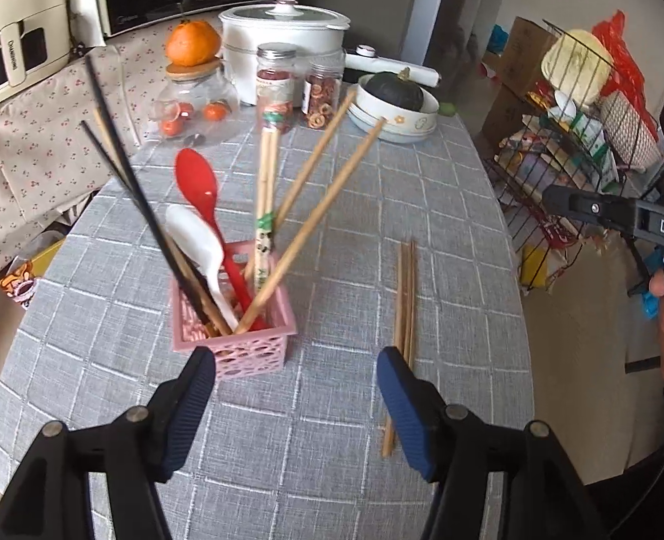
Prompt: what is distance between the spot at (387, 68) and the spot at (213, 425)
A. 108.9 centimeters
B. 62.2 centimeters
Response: B. 62.2 centimeters

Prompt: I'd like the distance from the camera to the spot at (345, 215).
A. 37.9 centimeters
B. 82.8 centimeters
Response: A. 37.9 centimeters

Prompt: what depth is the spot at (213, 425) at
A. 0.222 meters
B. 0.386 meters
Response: A. 0.222 meters

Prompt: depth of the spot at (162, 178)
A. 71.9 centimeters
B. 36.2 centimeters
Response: B. 36.2 centimeters

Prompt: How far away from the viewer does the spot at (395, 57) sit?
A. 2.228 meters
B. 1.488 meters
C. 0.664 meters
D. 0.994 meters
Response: C. 0.664 meters

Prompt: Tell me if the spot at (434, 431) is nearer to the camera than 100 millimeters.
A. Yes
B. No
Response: A. Yes

